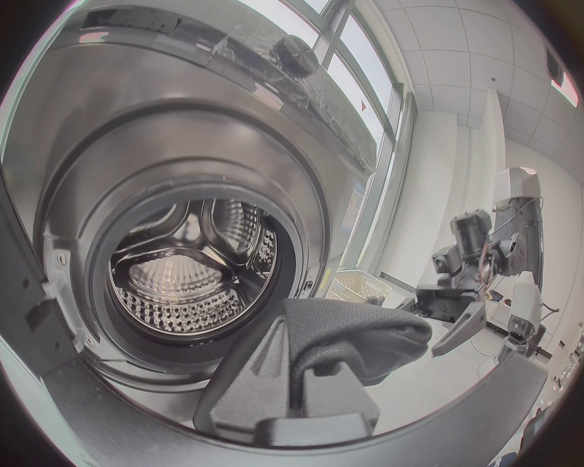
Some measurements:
As far as I can tell, the point at column 202, row 144 is 12 cm from the camera.
Between the point at column 329, row 129 and the point at column 376, row 268, the one lying at greater depth is the point at column 376, row 268.
The z-distance from the camera to the point at column 168, row 129 is 10 cm.
The range from the camera to the point at column 401, row 194 is 195 cm.
The range from the camera to the point at column 349, row 186 is 30 cm.
Measured in 3D, the distance from the point at column 349, row 186 to the point at column 329, row 129 is 13 cm.
The point at column 422, row 175 has a depth from the camera of 174 cm.
